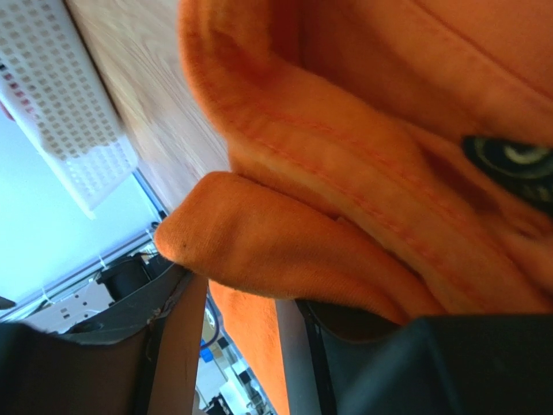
**Question:** Is the spot at pixel (169, 57) nearer to the point the photo was taken from than the spot at pixel (258, 199)? Write 1 for yes and 0 for no.
**Answer:** 0

**Question:** How far back from the lens is the spot at pixel (459, 131)?
**Answer:** The camera is 73 mm from the spot at pixel (459, 131).

**Question:** Depth estimate for the spot at pixel (191, 266), please.
**Answer:** I'd estimate 107 mm.

**Question:** Has the spot at pixel (344, 260) got more than 66 mm of space between it and the camera? Write 1 for yes and 0 for no.
**Answer:** 1

**Question:** How far is the spot at pixel (169, 57) located from the spot at pixel (459, 131)?
**Answer:** Best guess: 157 mm.

